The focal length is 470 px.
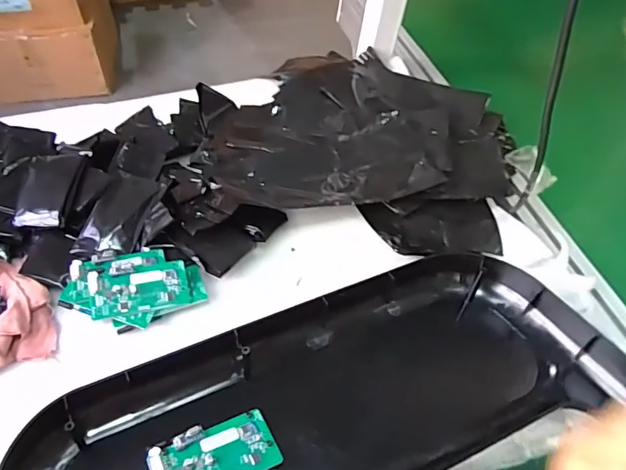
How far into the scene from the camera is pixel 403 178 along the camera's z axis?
561mm

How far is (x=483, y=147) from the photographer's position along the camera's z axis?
0.59 metres

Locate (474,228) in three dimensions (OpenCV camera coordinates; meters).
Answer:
(0.174, -0.005, 0.557)

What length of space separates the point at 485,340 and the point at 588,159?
34.72 inches

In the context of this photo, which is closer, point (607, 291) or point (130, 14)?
point (607, 291)

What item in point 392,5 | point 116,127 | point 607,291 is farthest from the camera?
point 392,5

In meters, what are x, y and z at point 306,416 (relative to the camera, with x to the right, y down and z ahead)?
(-0.012, 0.246, 0.627)

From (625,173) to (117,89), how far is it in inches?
70.83

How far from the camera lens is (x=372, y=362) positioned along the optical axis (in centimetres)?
65.1

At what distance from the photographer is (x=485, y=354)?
0.65 meters

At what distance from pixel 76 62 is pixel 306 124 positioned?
5.252ft

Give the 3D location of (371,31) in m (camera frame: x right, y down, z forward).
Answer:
(0.076, -0.284, 0.709)

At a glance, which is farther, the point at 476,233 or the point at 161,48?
the point at 161,48

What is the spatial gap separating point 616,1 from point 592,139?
0.31 meters

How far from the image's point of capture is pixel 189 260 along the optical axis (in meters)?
0.47

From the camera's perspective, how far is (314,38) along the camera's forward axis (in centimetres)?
232.8

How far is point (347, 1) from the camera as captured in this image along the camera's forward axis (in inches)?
38.94

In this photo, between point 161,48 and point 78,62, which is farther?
point 161,48

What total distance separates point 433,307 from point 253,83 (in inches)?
16.04

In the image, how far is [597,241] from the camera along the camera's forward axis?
1302 mm

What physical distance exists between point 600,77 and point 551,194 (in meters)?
0.29

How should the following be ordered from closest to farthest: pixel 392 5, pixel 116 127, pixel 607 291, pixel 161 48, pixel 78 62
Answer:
pixel 607 291
pixel 116 127
pixel 392 5
pixel 78 62
pixel 161 48

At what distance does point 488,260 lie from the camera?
483 millimetres
